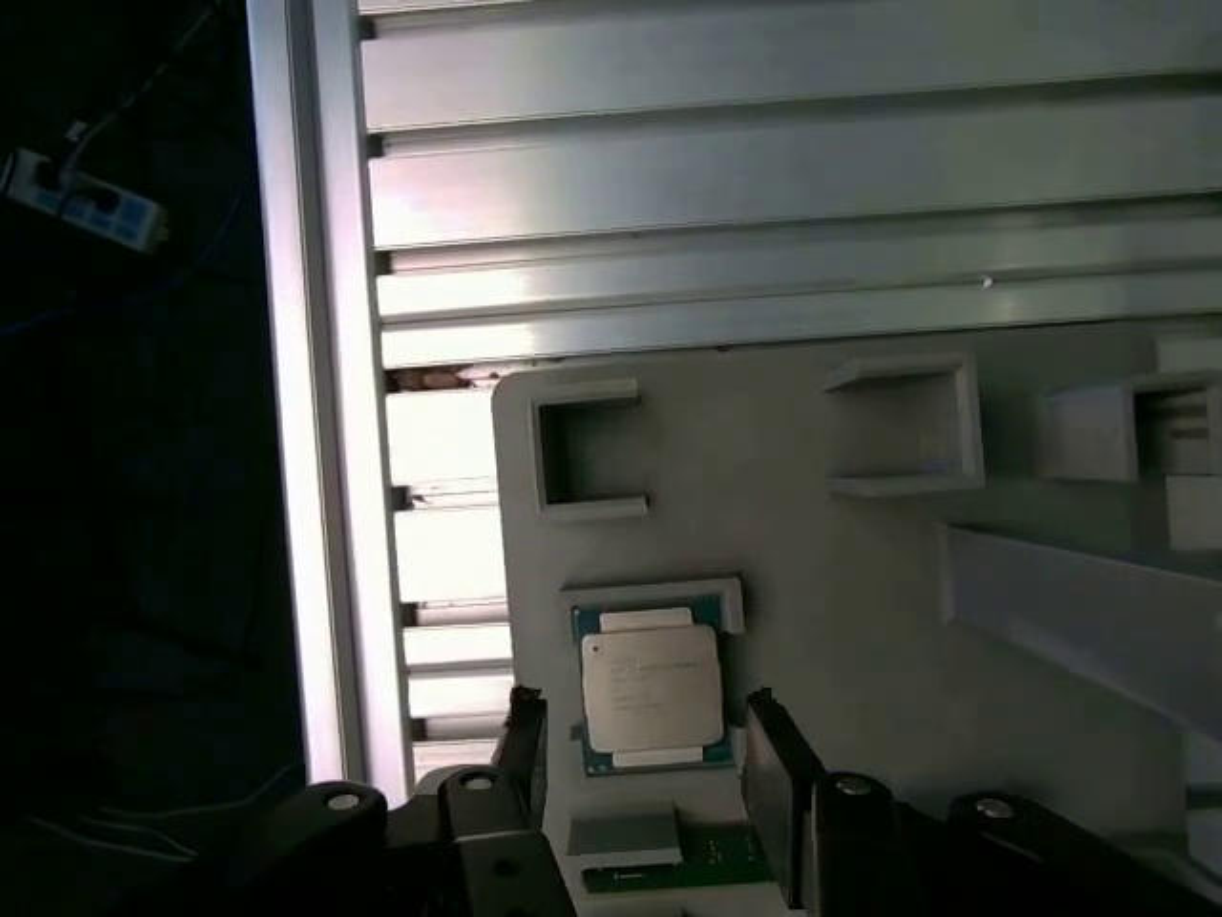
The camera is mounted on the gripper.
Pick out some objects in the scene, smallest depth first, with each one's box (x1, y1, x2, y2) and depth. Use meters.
1. green circuit board: [582, 823, 773, 894], 0.235 m
2. white power strip: [0, 149, 166, 252], 1.082 m

